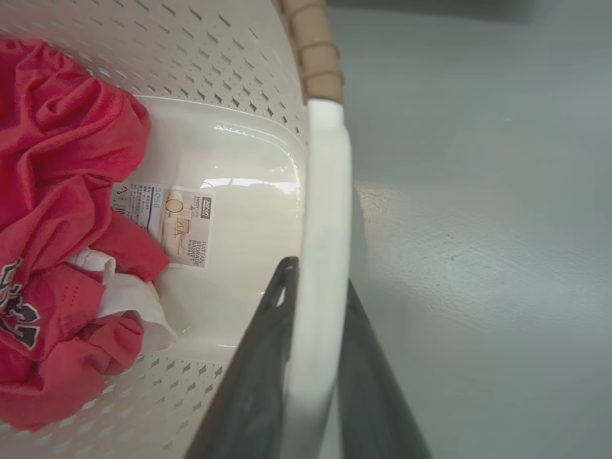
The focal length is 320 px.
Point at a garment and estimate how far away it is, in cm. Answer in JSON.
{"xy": [15, 164], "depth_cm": 16.3}
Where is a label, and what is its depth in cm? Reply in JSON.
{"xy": [168, 209], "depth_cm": 23.5}
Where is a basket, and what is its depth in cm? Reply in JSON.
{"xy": [224, 62], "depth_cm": 16.1}
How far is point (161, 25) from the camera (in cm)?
14.5
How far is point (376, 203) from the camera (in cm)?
21.5
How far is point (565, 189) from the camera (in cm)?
19.1
